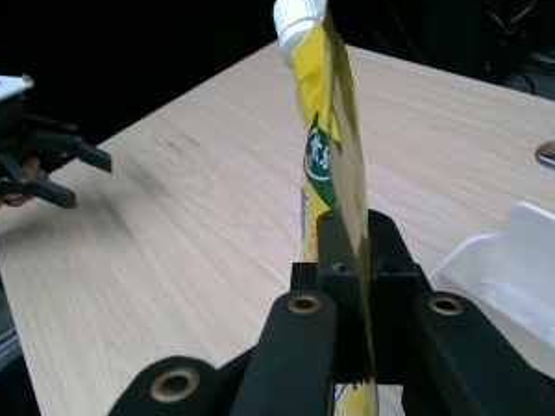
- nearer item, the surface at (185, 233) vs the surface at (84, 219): the surface at (185, 233)
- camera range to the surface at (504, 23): 1434 mm
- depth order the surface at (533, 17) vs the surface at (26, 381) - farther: the surface at (533, 17)
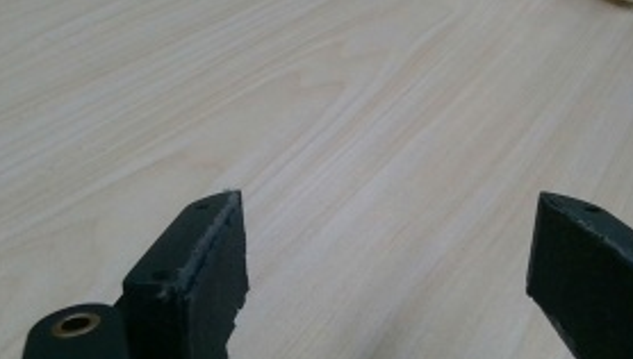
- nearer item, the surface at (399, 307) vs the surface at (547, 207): the surface at (547, 207)
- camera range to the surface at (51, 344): 66 mm
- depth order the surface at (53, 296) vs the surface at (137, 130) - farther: the surface at (137, 130)
